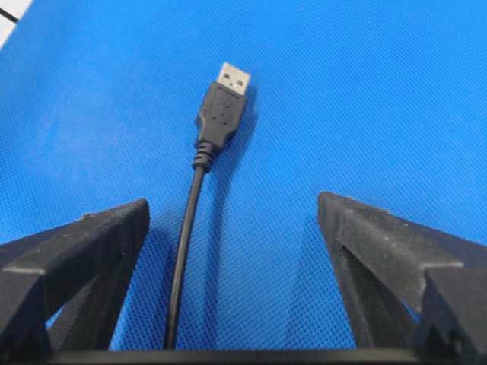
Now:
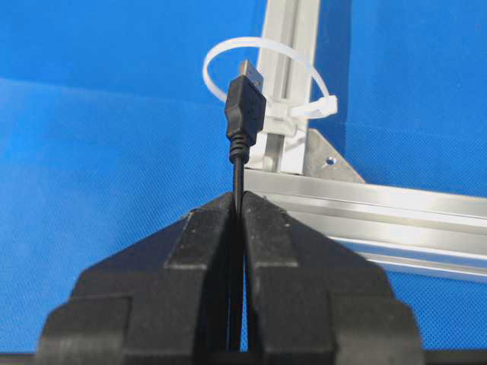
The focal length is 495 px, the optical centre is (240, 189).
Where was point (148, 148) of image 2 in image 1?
out of view
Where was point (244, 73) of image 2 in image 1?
moved
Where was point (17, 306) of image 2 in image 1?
out of view
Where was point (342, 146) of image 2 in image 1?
out of view
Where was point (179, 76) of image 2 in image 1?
out of view
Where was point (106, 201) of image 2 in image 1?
out of view
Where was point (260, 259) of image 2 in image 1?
on the gripper
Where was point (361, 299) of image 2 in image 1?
on the gripper
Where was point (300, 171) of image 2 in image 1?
out of view
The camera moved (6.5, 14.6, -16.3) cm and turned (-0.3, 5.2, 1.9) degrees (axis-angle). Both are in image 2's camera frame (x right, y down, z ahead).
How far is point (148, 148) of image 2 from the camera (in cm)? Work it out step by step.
Same point in image 1: out of view, so can't triangulate
Depth by eye ≈ 26.6 cm
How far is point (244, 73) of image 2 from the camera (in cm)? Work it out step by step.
Same point in image 1: it moved, so can't triangulate
Depth by eye ≈ 17.3 cm
